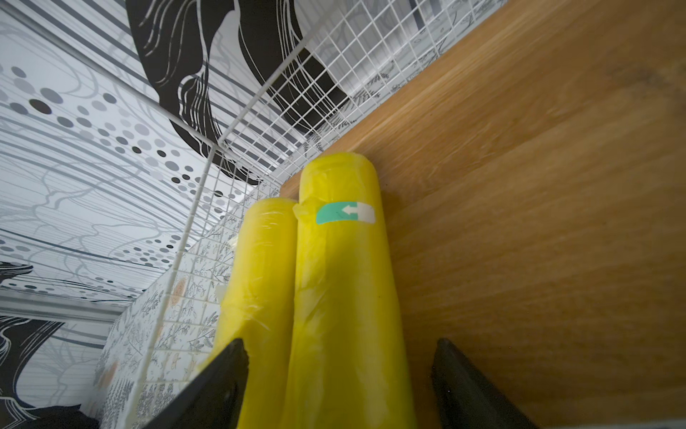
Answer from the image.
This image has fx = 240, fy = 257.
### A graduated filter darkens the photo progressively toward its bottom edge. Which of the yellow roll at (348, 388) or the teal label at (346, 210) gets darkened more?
The yellow roll

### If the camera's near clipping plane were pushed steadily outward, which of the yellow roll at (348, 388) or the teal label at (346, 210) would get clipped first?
The yellow roll

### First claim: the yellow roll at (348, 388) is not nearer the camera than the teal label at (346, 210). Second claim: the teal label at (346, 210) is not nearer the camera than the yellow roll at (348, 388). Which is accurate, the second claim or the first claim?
The second claim

